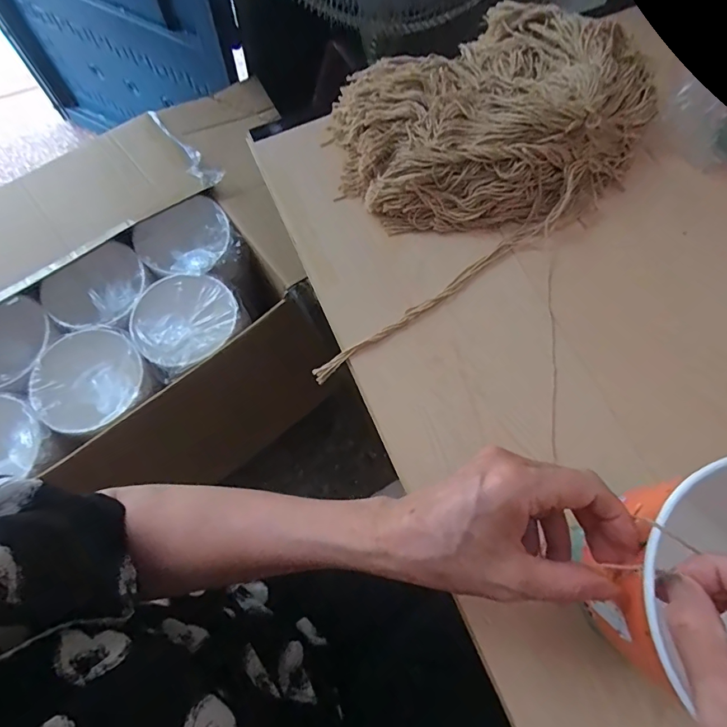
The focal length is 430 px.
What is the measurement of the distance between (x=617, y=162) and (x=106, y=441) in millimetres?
743

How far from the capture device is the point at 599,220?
449 millimetres

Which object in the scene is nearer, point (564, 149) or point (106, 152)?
point (564, 149)

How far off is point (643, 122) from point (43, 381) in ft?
2.793

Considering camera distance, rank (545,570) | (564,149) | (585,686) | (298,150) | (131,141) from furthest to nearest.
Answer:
1. (131,141)
2. (298,150)
3. (564,149)
4. (585,686)
5. (545,570)

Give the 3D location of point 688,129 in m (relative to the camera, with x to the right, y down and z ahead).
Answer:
(0.322, -0.232, 0.436)

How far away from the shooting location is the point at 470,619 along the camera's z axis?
0.347m

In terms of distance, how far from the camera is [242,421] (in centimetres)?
72.1

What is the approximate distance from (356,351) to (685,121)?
397mm

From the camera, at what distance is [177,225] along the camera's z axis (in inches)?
29.65

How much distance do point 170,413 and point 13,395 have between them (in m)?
0.240

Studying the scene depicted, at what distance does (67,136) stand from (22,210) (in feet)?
2.935

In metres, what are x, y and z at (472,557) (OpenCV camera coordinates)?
(0.060, 0.106, 0.238)

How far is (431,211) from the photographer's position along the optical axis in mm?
431

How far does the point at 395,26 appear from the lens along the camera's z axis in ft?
2.279

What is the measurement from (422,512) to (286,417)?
55.0 cm

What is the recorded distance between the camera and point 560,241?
441mm

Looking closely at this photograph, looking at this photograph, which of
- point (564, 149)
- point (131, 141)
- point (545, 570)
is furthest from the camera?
point (131, 141)

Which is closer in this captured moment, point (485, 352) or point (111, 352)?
point (485, 352)

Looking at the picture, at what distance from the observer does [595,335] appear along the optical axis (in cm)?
41.7

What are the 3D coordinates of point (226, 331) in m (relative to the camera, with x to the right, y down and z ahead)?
(-0.220, -0.052, 0.696)

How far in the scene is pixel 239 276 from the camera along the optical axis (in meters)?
0.785

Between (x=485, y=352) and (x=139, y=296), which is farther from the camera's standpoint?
(x=139, y=296)
